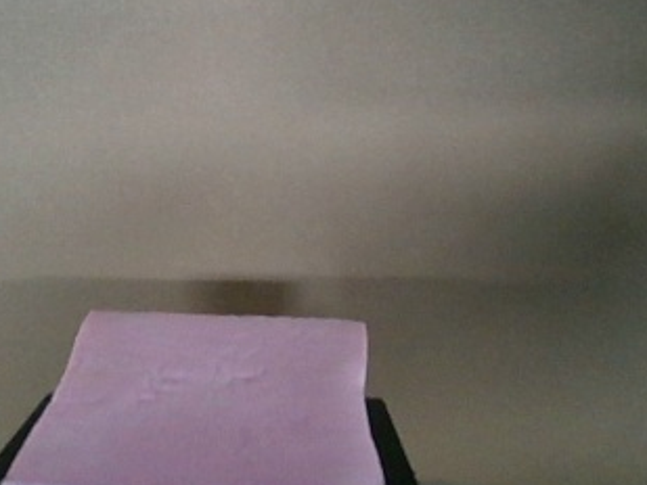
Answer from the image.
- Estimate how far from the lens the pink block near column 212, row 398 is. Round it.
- 14 cm
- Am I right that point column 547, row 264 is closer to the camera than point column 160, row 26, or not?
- no
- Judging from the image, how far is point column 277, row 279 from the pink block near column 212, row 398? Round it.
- 7 cm
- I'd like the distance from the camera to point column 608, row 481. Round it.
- 24 cm
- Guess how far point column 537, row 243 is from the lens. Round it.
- 21 cm
